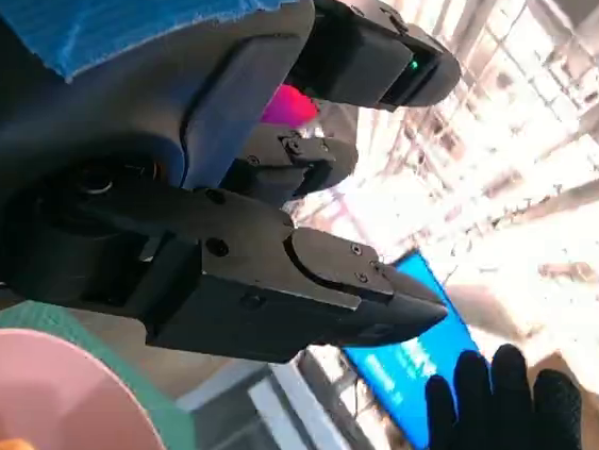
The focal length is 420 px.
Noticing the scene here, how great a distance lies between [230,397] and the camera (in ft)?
3.997

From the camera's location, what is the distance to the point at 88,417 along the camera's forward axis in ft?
0.990

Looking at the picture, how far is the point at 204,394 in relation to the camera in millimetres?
1227

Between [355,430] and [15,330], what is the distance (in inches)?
44.02

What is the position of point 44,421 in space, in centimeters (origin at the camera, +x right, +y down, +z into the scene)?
(-17.9, 13.8, 29.2)

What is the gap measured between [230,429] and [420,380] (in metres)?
0.572

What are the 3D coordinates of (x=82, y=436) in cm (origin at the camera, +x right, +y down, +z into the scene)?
(-15.7, 15.4, 30.2)

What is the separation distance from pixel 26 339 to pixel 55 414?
8.2 cm

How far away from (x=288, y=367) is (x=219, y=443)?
39.7 centimetres

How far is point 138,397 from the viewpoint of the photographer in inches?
18.65

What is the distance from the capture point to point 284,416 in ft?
3.353

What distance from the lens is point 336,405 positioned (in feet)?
3.728

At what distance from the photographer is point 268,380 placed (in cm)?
104.1

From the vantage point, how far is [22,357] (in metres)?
0.252

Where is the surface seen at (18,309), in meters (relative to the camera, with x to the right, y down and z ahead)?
(-0.269, 0.080, 0.399)

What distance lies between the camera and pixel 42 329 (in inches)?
16.09

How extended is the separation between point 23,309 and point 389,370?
0.992 metres
